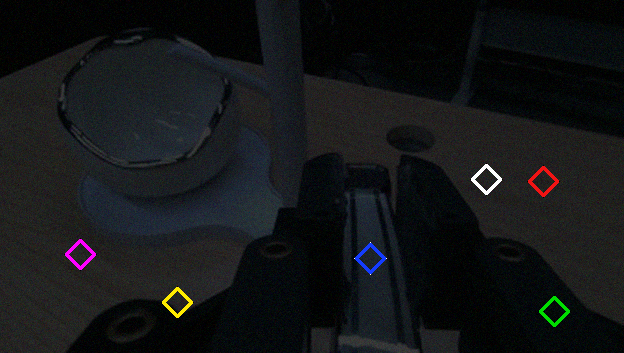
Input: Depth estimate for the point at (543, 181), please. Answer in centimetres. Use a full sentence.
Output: The camera is separated from the point at (543, 181) by 34.6 centimeters.
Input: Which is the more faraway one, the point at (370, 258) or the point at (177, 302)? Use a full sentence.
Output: In this photo, of the point at (370, 258) and the point at (177, 302), the more distant one is the point at (177, 302).
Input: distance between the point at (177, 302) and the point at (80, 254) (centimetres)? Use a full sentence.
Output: The point at (177, 302) and the point at (80, 254) are 9.8 centimeters apart.
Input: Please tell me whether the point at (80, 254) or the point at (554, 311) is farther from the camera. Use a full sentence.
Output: Between the point at (554, 311) and the point at (80, 254), the one that lies farther from the camera is the point at (80, 254).
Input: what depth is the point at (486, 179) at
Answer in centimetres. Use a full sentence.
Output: The scene depth at the point at (486, 179) is 35.2 centimeters.
